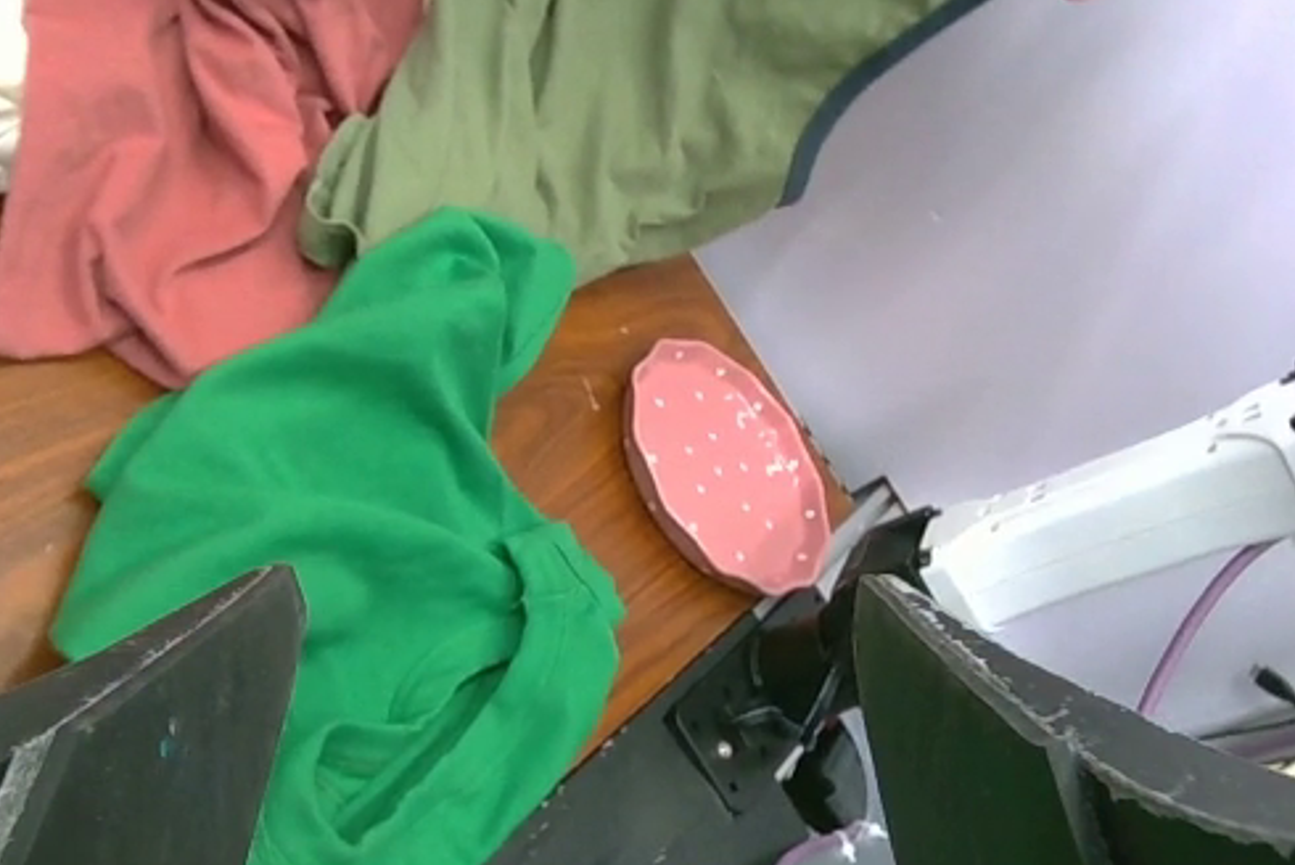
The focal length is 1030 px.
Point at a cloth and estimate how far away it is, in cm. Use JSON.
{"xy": [223, 6], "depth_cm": 49.3}
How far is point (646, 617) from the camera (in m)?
0.613
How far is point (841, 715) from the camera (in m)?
0.675
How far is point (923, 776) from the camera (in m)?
0.114
